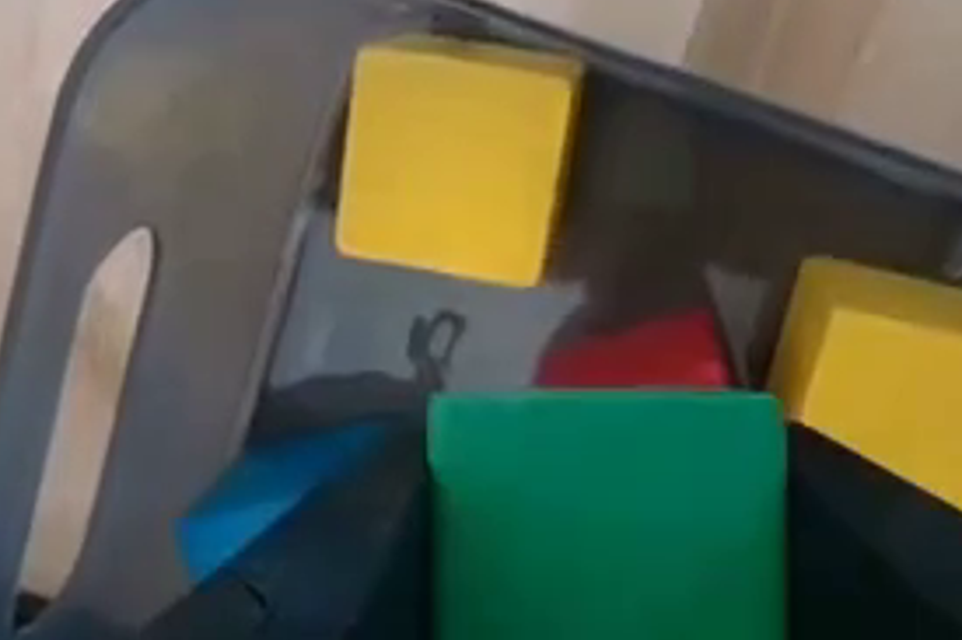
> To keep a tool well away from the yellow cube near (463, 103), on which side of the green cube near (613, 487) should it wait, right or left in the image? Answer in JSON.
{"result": "right"}
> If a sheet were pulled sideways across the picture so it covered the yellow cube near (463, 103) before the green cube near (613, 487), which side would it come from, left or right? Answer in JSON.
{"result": "left"}
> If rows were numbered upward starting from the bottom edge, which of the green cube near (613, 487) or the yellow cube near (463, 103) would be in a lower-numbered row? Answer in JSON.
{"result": "the green cube"}
